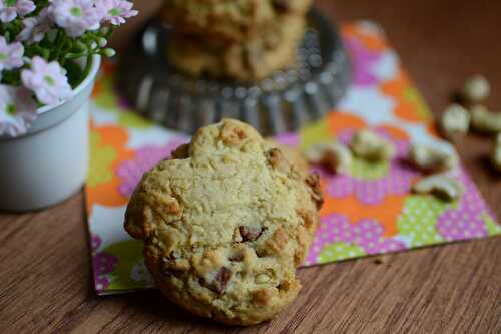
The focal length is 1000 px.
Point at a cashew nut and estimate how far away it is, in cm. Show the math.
Position in the image: (432, 158)
Endpoints: (409, 153), (458, 163)
Span in pixels = sqrt((458 - 409)^2 + (163 - 153)^2) = 50 px
Actual span: about 2.3 cm
Depth = focal length * actual span / span in pixels = 1000 * 2.3 / 50 = 46.0 cm
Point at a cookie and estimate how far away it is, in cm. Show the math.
Position in the image: (225, 224)
Endpoints: (211, 125), (239, 324)
Span in pixels = sqrt((239 - 211)^2 + (324 - 125)^2) = 201 px
Actual span: about 7.6 cm
Depth = focal length * actual span / span in pixels = 1000 * 7.6 / 201 = 37.8 cm
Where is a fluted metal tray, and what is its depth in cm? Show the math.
Position in the image: (232, 96)
Endpoints: (120, 88), (349, 80)
Span in pixels = sqrt((349 - 120)^2 + (88 - 80)^2) = 229 px
Actual span: about 10.8 cm
Depth = focal length * actual span / span in pixels = 1000 * 10.8 / 229 = 47.2 cm
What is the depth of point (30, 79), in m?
0.346
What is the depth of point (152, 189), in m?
0.384
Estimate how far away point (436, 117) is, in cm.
49.3
